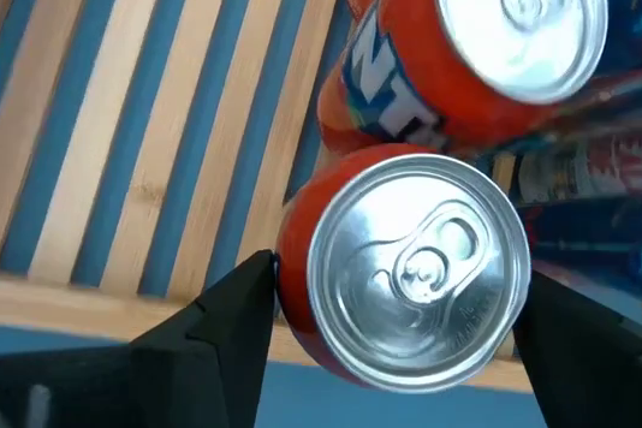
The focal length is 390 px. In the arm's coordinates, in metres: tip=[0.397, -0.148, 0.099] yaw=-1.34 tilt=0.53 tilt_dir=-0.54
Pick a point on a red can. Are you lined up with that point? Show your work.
Red can: at (402, 267)
Going straight down, the gripper lands at: (404, 282)
Gap right in the image ≈ -0.012 m
Gap up in the image ≈ 0.007 m
Image right, in the arm's axes = (cos(yaw), sin(yaw)) = (cos(-1.34), sin(-1.34)) = (0.229, -0.973)
Image up, in the arm's axes = (-sin(yaw), cos(yaw)) = (0.973, 0.229)
Move = gap right × image right + gap up × image up = -0.012 × (0.229, -0.973) + 0.007 × (0.973, 0.229) = (0.004, 0.013) m
New position = tip + move = (0.397, -0.148) + (0.004, 0.013) = (0.401, -0.135) m
Length of the move = √(0.004² + 0.013²) = 0.014 m
Lined up (within 0.02 m)? 0.014 < 0.02, so yes
